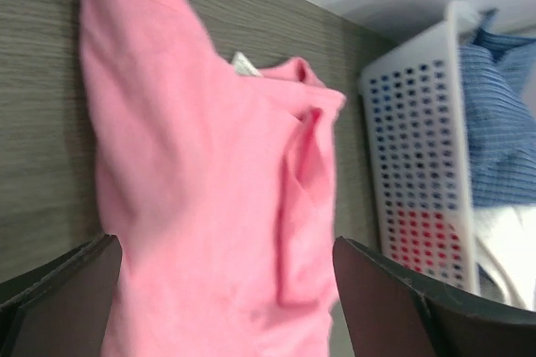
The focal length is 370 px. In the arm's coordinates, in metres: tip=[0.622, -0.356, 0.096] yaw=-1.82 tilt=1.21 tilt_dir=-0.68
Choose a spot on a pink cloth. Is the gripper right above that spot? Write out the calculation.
Pink cloth: at (216, 158)
Spot straight below the gripper: (151, 244)
Offset right in the image ≈ 0.041 m
Offset up in the image ≈ 0.050 m
Image right, in the arm's axes = (cos(yaw), sin(yaw)) = (cos(-1.82), sin(-1.82)) = (-0.247, -0.969)
Image up, in the arm's axes = (-sin(yaw), cos(yaw)) = (0.969, -0.247)
Move = offset right × image right + offset up × image up = 0.041 × (-0.247, -0.969) + 0.050 × (0.969, -0.247) = (0.038, -0.052) m
New position = tip + move = (0.622, -0.356) + (0.038, -0.052) = (0.660, -0.408) m
Distance to move = √(0.038² + (-0.052)²) = 0.064 m
Lined up (within 0.02 m)? 0.064 ≥ 0.02, so no
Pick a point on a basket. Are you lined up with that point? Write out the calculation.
Basket: at (410, 89)
Spot straight below the gripper: (151, 244)
Offset right in the image ≈ 0.260 m
Offset up in the image ≈ 0.153 m
Image right, in the arm's axes = (cos(yaw), sin(yaw)) = (cos(-1.82), sin(-1.82)) = (-0.247, -0.969)
Image up, in the arm's axes = (-sin(yaw), cos(yaw)) = (0.969, -0.247)
Move = offset right × image right + offset up × image up = 0.260 × (-0.247, -0.969) + 0.153 × (0.969, -0.247) = (0.084, -0.290) m
New position = tip + move = (0.622, -0.356) + (0.084, -0.290) = (0.706, -0.646) m
Distance to move = √(0.084² + (-0.290)²) = 0.302 m
Lined up (within 0.02 m)? 0.302 ≥ 0.02, so no
